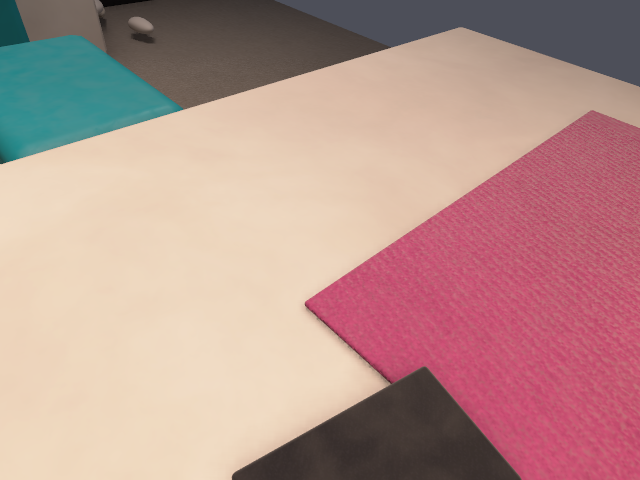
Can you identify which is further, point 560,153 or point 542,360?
point 560,153

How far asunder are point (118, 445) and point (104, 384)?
0.063 meters

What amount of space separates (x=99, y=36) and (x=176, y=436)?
2.873 metres

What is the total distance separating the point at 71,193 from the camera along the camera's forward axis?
0.616m

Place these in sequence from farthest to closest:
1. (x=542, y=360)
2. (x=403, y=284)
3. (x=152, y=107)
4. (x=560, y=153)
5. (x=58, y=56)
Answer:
1. (x=58, y=56)
2. (x=152, y=107)
3. (x=560, y=153)
4. (x=403, y=284)
5. (x=542, y=360)

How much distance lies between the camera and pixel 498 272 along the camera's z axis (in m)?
0.547

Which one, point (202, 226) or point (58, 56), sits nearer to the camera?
point (202, 226)

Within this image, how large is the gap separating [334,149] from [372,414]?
0.476 meters

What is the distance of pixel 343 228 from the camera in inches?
23.64

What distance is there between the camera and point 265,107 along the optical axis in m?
0.846

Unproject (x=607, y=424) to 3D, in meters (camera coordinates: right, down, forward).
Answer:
(0.265, 0.170, 0.409)

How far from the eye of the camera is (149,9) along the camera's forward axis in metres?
3.603

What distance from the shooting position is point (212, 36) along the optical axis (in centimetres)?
324.2

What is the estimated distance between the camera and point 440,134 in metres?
0.814

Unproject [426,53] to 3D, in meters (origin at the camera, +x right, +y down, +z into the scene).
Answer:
(0.269, -0.472, 1.124)

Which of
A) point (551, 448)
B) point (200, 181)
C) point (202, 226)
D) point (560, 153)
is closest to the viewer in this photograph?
point (551, 448)

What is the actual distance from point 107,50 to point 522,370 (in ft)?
10.659

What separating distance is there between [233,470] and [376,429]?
0.123m

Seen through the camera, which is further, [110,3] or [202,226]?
[110,3]

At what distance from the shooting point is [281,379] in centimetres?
42.9

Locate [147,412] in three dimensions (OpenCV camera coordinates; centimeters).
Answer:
(-15.4, 15.4, 39.6)

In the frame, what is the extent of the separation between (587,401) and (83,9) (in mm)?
2974

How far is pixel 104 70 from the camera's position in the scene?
3.249ft
